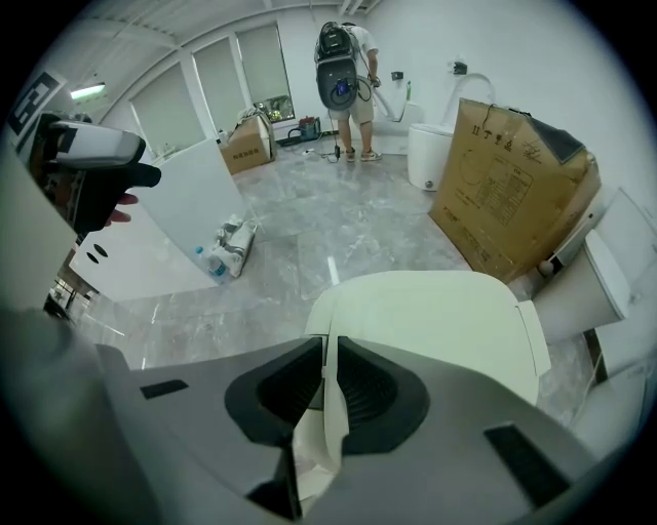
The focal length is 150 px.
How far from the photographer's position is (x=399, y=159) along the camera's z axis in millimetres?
1436

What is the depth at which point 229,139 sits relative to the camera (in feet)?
4.663

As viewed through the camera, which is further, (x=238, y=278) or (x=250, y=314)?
(x=238, y=278)

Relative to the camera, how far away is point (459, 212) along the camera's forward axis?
571 mm

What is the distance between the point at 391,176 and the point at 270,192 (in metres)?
1.026

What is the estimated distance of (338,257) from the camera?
69.2 cm

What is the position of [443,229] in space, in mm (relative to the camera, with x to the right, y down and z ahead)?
(610, -178, 711)

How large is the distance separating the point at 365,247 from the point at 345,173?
2.938 ft

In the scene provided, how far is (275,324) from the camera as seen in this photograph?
1.755 feet

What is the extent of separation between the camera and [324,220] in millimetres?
865

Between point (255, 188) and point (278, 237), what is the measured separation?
2.784ft

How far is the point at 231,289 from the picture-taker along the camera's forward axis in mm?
645

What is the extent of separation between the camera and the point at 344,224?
32.71 inches

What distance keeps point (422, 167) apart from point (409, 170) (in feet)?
0.470

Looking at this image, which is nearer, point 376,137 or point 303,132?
point 376,137

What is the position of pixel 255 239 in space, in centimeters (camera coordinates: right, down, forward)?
(-43.0, -13.3, 84.0)

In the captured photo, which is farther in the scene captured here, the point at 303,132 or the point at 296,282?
the point at 303,132

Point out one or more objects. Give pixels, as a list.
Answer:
- lid (431,329)
